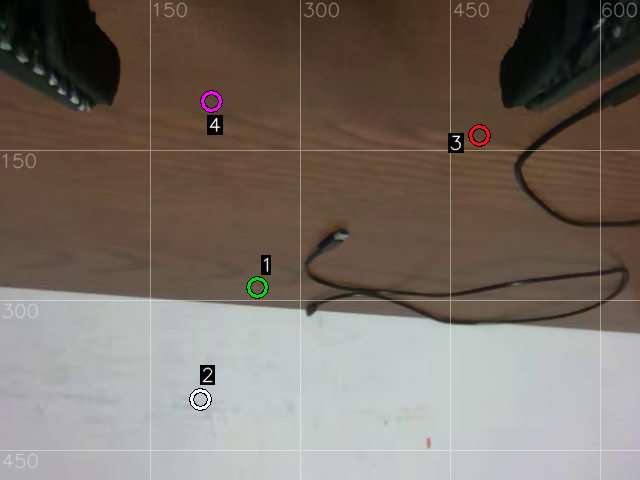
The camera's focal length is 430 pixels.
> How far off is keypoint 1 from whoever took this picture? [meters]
~0.562 m.
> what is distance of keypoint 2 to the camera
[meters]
~0.541 m.
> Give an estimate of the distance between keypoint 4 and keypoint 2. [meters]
~0.387 m.
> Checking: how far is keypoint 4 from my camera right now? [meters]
~0.308 m.
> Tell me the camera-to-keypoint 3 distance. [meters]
~0.327 m.
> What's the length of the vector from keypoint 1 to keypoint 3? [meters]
~0.338 m.
